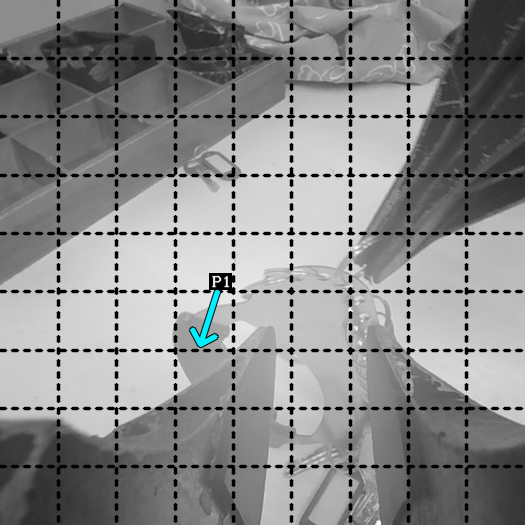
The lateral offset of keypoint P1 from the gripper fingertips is 0.05m to the left.
